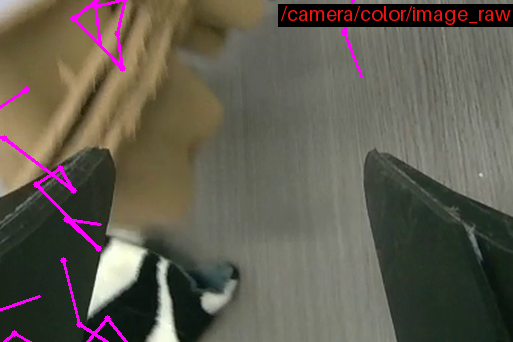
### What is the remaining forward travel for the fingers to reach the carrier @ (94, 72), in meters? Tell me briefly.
Roughly 0.047m ahead of the tips.

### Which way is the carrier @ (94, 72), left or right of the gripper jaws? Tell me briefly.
Left, judging by the image.

